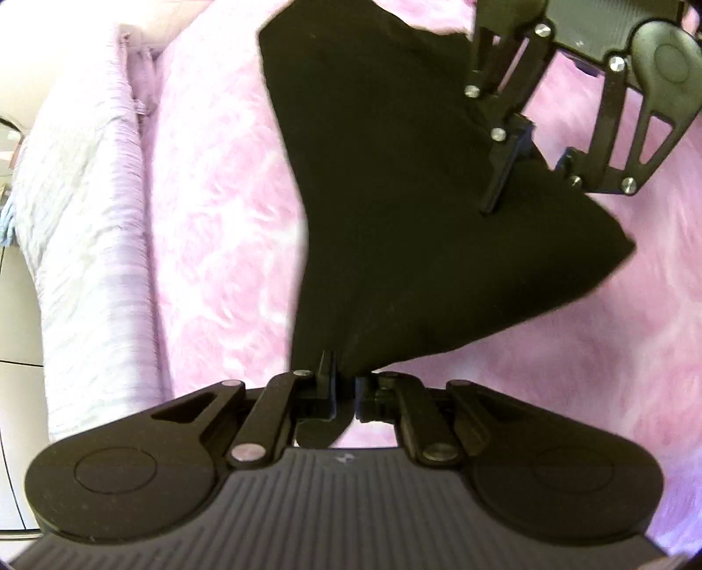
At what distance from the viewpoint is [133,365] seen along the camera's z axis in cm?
40.4

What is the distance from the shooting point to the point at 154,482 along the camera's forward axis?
48 millimetres

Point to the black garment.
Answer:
(417,197)

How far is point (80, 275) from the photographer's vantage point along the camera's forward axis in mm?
465

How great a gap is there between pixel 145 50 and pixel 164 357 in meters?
0.891

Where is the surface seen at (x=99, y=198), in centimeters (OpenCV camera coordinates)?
(-48.2, -17.7, 47.4)

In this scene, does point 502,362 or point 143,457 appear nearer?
point 143,457

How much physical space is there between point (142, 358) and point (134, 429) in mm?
447

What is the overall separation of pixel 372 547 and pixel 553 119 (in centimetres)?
38.9

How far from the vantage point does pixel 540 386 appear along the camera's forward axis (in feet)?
0.829

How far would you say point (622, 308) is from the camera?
0.223 metres

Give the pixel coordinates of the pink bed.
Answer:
(219, 219)

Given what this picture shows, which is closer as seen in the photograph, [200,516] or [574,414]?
[200,516]

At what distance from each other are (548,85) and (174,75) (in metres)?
0.873

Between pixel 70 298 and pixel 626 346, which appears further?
pixel 70 298

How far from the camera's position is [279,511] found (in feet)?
0.156

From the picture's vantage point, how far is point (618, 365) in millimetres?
218

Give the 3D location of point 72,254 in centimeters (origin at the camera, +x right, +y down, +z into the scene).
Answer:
(-54.3, -7.1, 46.2)

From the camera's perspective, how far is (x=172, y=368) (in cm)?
44.4
